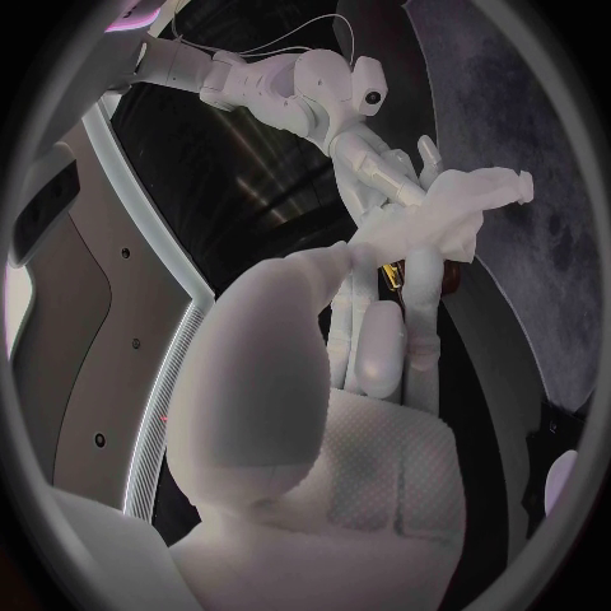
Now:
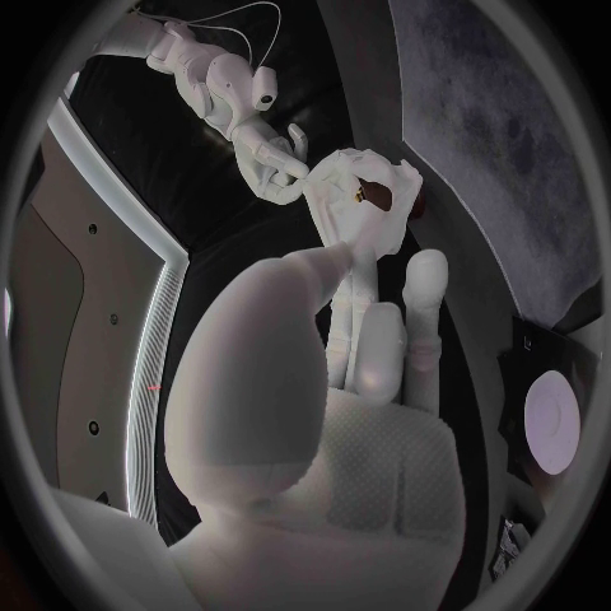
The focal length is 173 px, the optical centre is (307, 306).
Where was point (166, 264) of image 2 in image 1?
[192, 301]
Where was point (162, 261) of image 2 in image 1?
[189, 298]
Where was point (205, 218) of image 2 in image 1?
[235, 264]
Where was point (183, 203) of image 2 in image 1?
[215, 246]
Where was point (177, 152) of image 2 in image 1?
[213, 197]
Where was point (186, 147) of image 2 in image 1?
[222, 194]
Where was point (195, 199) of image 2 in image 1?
[227, 244]
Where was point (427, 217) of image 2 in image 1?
[461, 294]
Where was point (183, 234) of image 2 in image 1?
[212, 276]
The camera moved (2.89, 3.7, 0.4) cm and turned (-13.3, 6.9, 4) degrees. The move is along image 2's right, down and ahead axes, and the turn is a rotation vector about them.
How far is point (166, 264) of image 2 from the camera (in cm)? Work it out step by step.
In image 1: (192, 301)
Lens distortion: too large to triangulate
Depth ≈ 116.4 cm
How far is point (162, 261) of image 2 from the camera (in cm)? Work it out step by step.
In image 1: (189, 298)
Lens distortion: too large to triangulate
Depth ≈ 113.1 cm
